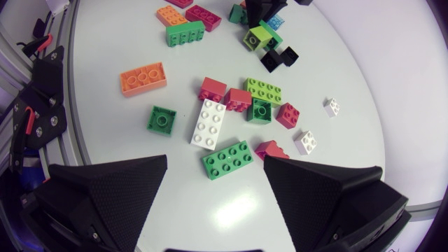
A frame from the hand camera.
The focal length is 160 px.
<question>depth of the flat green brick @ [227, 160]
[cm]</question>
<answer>19.9 centimetres</answer>
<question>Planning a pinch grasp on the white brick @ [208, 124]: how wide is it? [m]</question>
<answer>0.031 metres</answer>
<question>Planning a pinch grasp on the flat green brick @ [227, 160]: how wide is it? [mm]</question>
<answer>31 millimetres</answer>
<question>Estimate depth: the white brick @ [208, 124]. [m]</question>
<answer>0.205 metres</answer>
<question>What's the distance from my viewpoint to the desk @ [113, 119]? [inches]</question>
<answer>7.5 inches</answer>
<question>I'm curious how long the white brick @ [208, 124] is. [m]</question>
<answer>0.062 metres</answer>
